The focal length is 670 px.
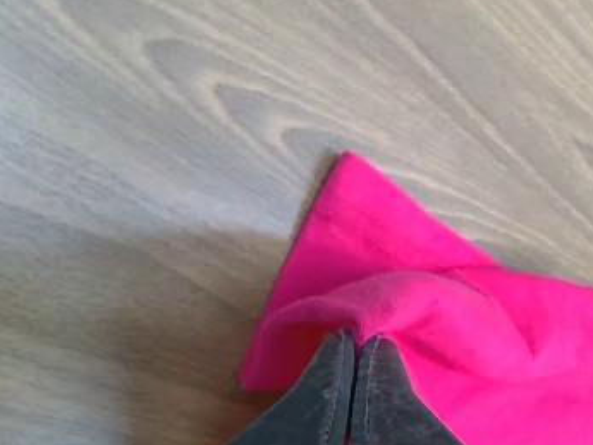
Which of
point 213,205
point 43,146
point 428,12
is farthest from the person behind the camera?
point 428,12

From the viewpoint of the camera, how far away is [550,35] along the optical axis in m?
0.297

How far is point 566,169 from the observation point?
30.8 cm

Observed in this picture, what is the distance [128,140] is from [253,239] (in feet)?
0.164

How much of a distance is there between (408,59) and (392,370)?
0.547 feet

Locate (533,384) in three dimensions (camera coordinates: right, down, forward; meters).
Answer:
(0.107, 0.073, 0.290)

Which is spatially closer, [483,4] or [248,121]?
[248,121]

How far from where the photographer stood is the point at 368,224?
0.246 meters

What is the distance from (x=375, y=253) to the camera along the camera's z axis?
248 mm

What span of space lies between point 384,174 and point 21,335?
0.436 ft

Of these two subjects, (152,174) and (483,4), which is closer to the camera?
(152,174)

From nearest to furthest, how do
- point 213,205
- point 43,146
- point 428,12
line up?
point 43,146
point 213,205
point 428,12

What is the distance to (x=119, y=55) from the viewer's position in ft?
0.664

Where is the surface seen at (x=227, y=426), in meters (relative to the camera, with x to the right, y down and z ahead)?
(-0.023, 0.068, 0.224)

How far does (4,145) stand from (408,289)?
130 millimetres

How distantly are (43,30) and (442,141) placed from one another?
0.480 feet

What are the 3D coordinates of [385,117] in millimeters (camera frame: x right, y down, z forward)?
(34, -39, 251)

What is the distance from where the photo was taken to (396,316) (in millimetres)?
222

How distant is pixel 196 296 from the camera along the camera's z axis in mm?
217

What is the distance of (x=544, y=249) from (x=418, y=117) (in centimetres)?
9.6

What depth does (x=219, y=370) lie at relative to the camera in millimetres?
222

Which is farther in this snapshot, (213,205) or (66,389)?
(213,205)

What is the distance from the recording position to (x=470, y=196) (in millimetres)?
276
